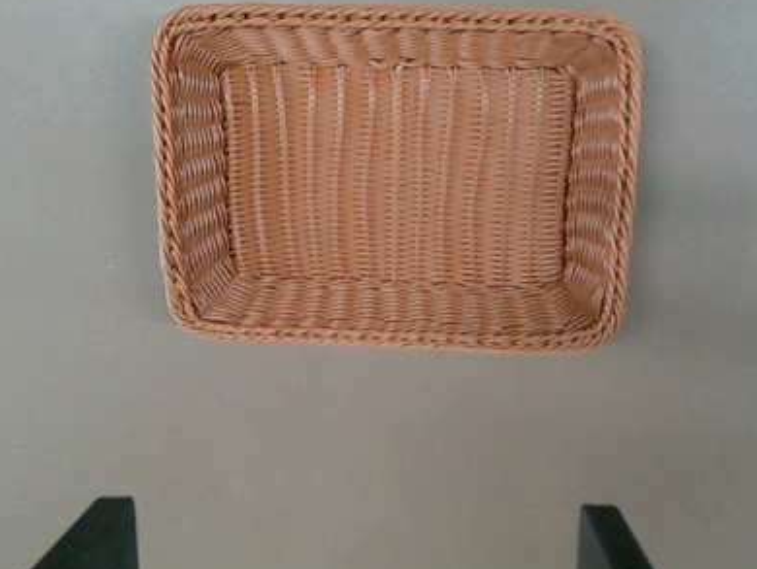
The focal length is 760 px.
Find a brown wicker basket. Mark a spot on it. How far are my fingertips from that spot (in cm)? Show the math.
Where the fingertips would meet: pixel (358, 545), depth ≈ 16.4 cm
Brown wicker basket: pixel (402, 175), depth ≈ 59.7 cm
Ahead = object depth - fingertip depth = 59.7 - 16.4 = 43.3 cm
Right of the fingertips ≈ 0.8 cm
Down from the fingertips ≈ -13.0 cm
Distance = √(ahead² + right² + down²) = √(43.3² + 0.8² + (-13.0)²) = 45.2 cm
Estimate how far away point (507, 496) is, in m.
0.664
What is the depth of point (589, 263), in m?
0.575
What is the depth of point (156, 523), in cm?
68.3
